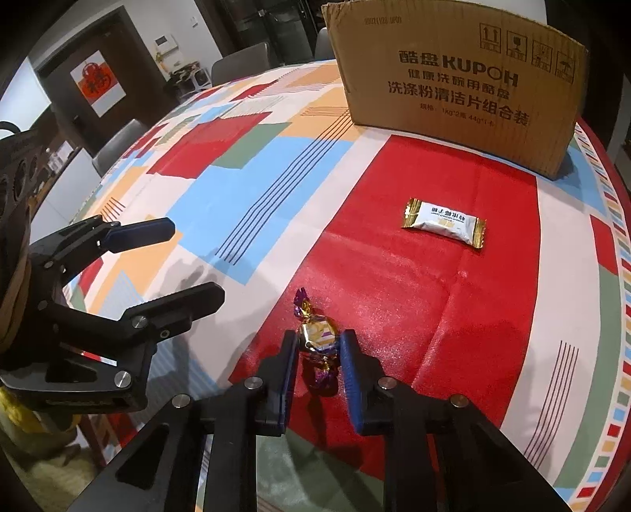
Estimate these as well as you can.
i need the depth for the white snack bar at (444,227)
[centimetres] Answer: 14.3 cm
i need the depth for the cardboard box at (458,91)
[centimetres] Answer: 14.1 cm
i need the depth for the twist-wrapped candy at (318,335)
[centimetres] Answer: 12.3 cm
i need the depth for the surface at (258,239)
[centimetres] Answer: 19.2 cm
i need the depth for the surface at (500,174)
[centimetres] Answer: 16.3 cm
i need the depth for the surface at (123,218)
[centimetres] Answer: 31.6 cm
